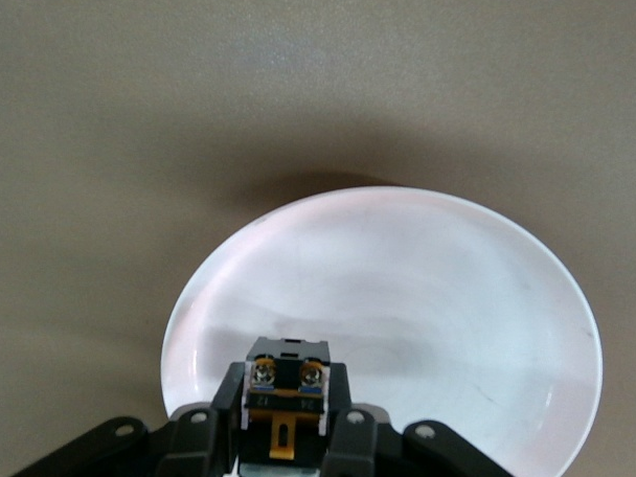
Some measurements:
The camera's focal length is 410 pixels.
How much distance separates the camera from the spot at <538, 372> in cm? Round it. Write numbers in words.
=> Eighteen centimetres
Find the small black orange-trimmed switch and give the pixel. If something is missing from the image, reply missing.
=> <285, 402>
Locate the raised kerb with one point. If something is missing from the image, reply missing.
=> missing
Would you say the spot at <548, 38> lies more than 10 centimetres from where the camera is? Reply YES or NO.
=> YES
